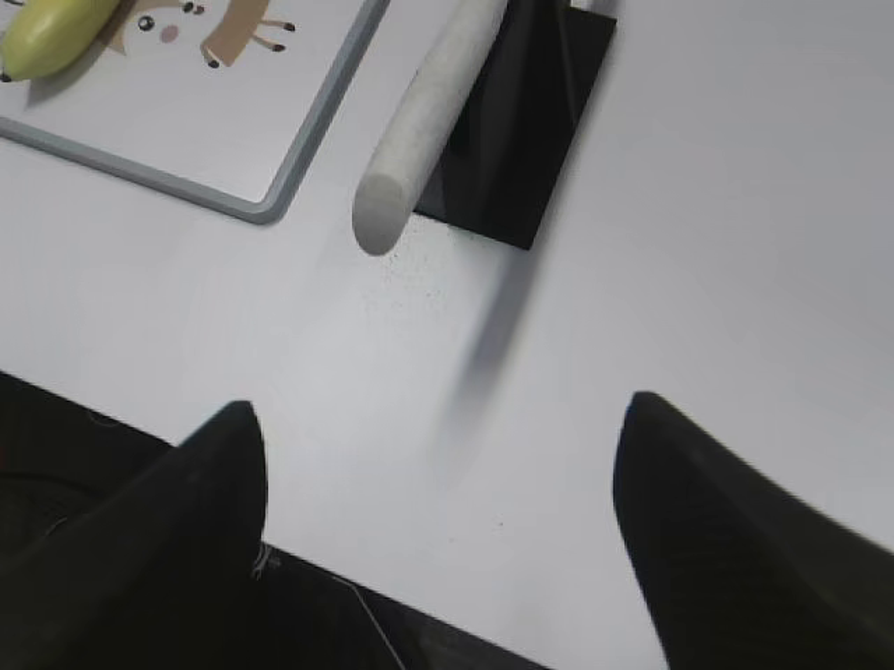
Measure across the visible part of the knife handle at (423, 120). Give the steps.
Physical span ≈ 2.0 cm
Edge pixels: (396, 107), (450, 133)
Span in the image = sqrt((450 - 396)^2 + (133 - 107)^2) = 60 px
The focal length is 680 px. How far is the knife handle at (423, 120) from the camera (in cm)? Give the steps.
Distance from the camera = focal length * physical span / span in the image = 680 * 2.0 / 60 = 22.7 cm
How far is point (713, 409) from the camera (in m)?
0.340
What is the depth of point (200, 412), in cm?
34.6
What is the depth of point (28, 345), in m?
0.360
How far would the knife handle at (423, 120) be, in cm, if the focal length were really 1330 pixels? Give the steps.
Distance from the camera = focal length * physical span / span in the image = 1330 * 2.0 / 60 = 44.3 cm
